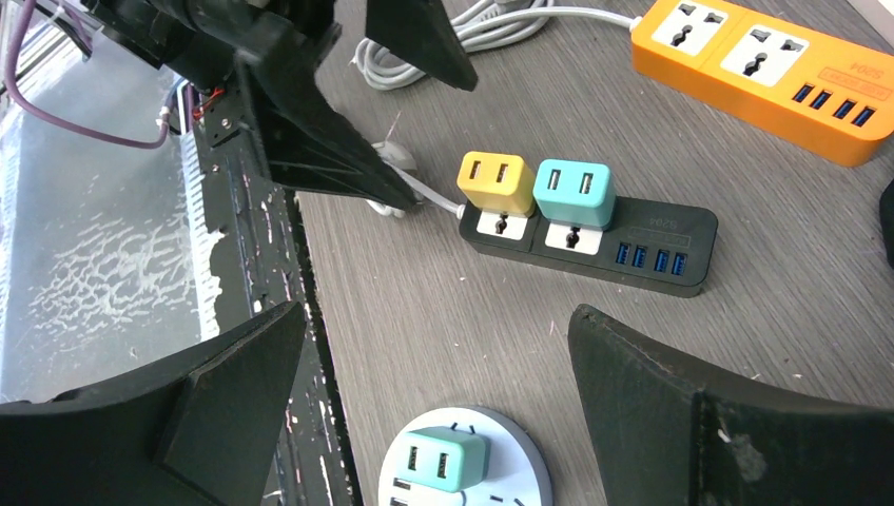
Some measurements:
In the camera's frame, with x right, y down, z forward, what is the (x, y, z) position of the black power strip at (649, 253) in inches?

(4.9, -0.1, 10.6)

